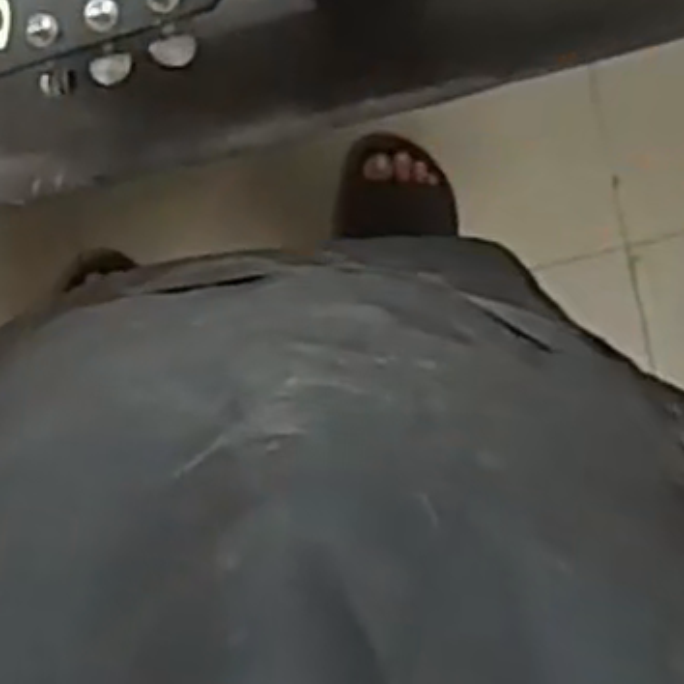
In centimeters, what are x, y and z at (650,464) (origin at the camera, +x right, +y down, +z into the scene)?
(8.3, 3.3, 37.4)

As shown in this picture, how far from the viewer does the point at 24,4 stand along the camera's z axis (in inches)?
24.93

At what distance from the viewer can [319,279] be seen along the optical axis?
0.482 meters

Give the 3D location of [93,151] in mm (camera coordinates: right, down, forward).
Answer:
(-137, -105, 717)

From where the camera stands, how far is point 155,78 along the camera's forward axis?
65.7cm

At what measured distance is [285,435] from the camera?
29.6 cm

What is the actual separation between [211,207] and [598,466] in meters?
1.125

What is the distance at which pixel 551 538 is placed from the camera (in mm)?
287

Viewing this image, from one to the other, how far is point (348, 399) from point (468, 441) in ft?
0.099

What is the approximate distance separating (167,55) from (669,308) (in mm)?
971

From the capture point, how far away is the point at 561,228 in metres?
1.527

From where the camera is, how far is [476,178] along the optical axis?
153.5cm

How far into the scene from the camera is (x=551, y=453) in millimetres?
347

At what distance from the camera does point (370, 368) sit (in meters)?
0.358

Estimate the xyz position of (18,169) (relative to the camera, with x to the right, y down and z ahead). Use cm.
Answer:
(-18.0, -9.6, 71.8)
